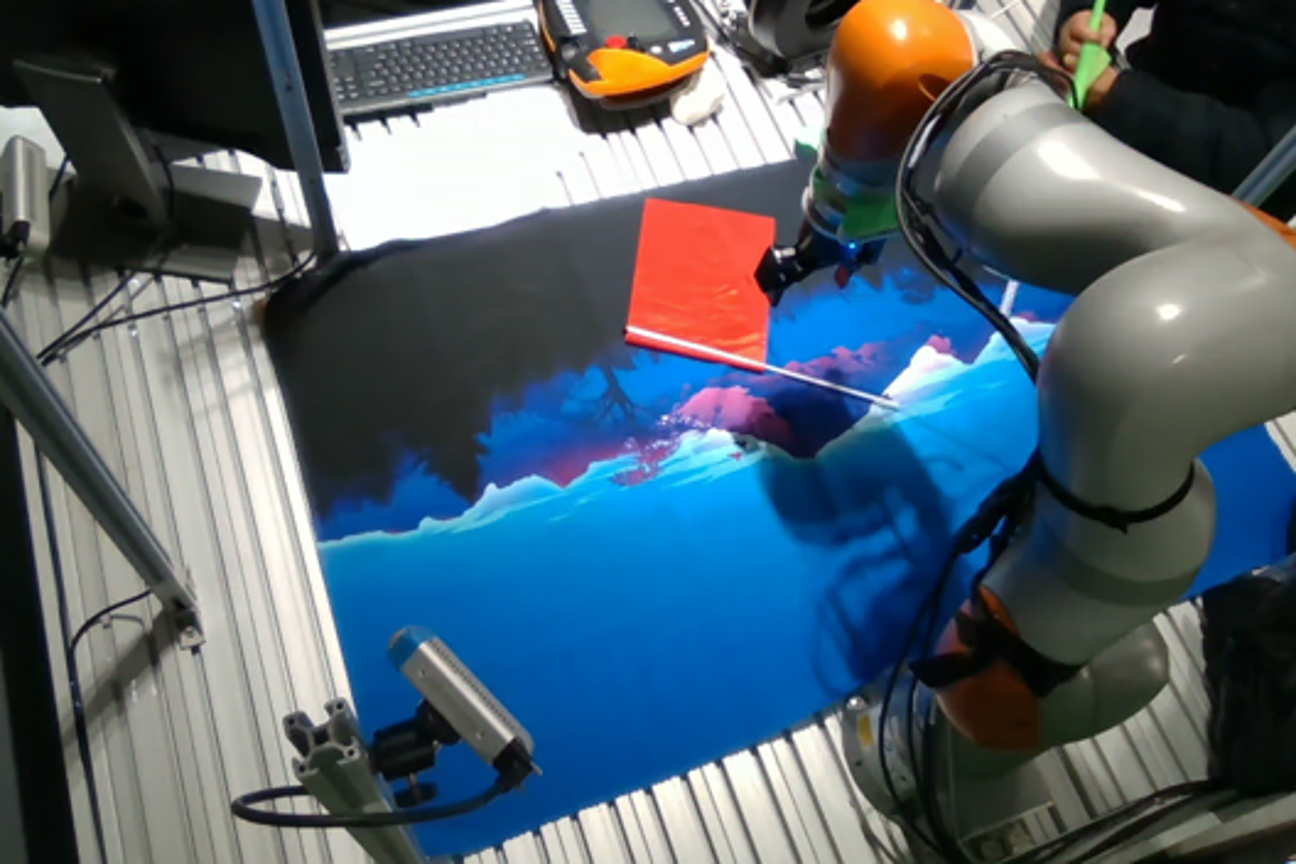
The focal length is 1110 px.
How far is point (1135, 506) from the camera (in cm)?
78.3
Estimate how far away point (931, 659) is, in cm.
99.9
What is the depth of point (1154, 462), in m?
0.744
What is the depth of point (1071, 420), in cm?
75.0
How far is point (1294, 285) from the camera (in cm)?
71.5
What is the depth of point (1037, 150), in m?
0.836
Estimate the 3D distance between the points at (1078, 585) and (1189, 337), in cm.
25.0
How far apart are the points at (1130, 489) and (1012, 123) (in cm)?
29.5
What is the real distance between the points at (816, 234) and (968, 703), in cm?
51.4
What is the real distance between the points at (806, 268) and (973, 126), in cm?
39.4
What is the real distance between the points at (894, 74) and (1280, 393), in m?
0.412
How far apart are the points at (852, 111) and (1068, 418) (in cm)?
38.9
